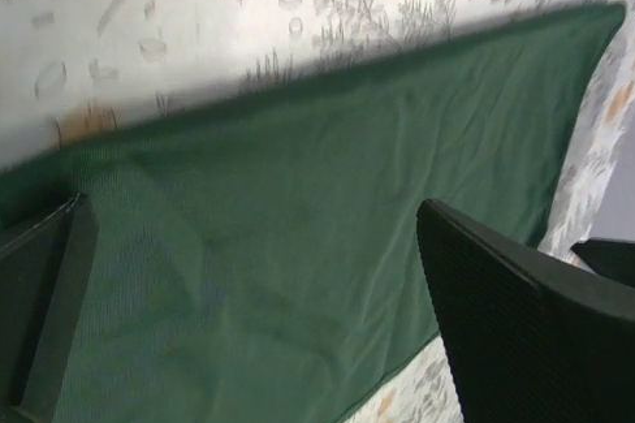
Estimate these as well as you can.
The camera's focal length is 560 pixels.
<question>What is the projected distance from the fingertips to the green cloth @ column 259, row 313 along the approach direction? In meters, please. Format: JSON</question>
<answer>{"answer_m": 0.014}</answer>
